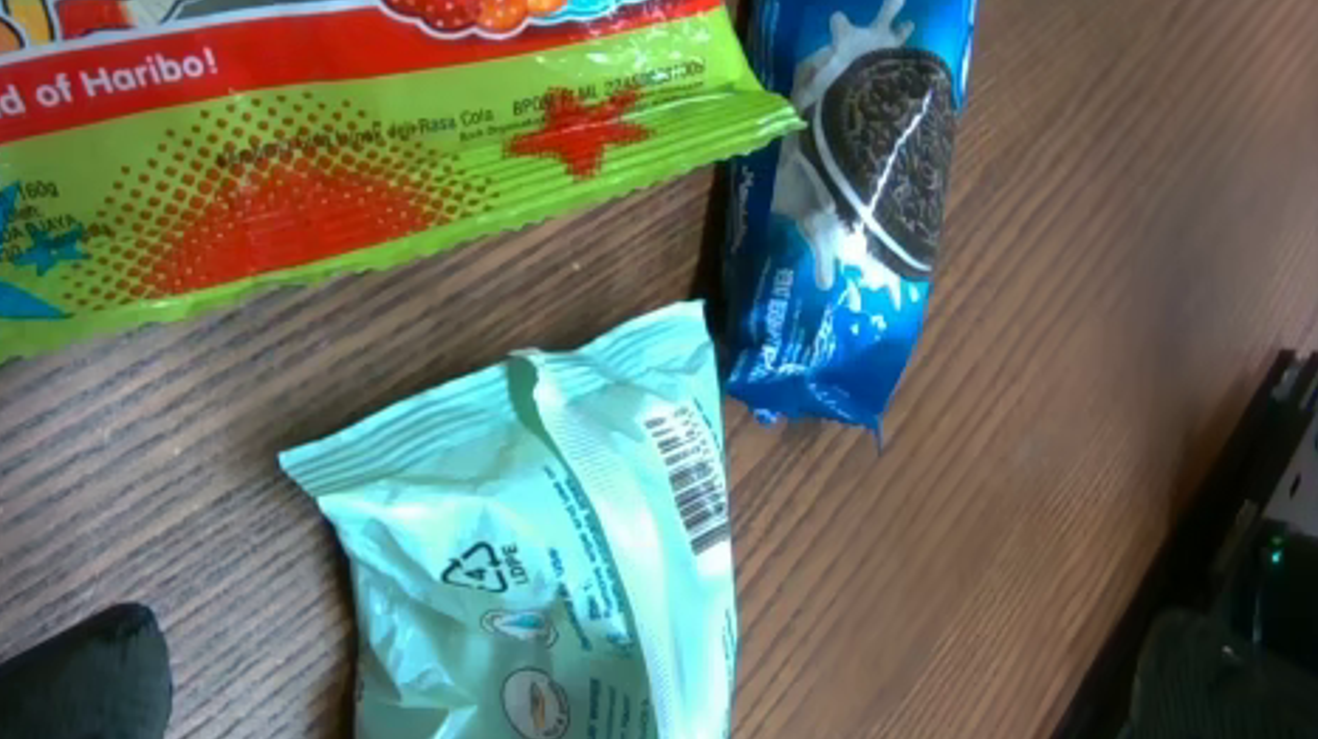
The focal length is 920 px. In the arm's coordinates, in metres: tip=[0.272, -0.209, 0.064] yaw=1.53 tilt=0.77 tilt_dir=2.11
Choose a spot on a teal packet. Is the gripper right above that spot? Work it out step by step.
Teal packet: pixel (526, 497)
Where the gripper would land: (444, 562)
Error right in the image ≈ 0.011 m
Error up in the image ≈ 0.008 m
Image right, in the arm's axes = (cos(yaw), sin(yaw)) = (cos(1.53), sin(1.53)) = (0.041, 0.999)
Image up, in the arm's axes = (-sin(yaw), cos(yaw)) = (-0.999, 0.041)
Move = error right * image right + error up * image up = 0.011 * (0.041, 0.999) + 0.008 * (-0.999, 0.041) = (-0.008, 0.011) m
Target = tip + move = (0.272, -0.209) + (-0.008, 0.011) = (0.264, -0.198) m
Length of the move = sqrt((-0.008)^2 + 0.011^2) = 0.014 m
Lined up (within 0.02 m)? 0.014 < 0.02, so yes
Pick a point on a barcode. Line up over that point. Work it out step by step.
Barcode: pixel (675, 430)
Where the gripper would land: (444, 562)
Error right in the image ≈ 0.046 m
Error up in the image ≈ 0.013 m
Image right, in the arm's axes = (cos(yaw), sin(yaw)) = (cos(1.53), sin(1.53)) = (0.041, 0.999)
Image up, in the arm's axes = (-sin(yaw), cos(yaw)) = (-0.999, 0.041)
Move = error right * image right + error up * image up = 0.046 * (0.041, 0.999) + 0.013 * (-0.999, 0.041) = (-0.011, 0.046) m
Target = tip + move = (0.272, -0.209) + (-0.011, 0.046) = (0.261, -0.163) m
Length of the move = sqrt((-0.011)^2 + 0.046^2) = 0.047 m
Lined up to begin with (within 0.02 m)? 0.047 >= 0.02, so no
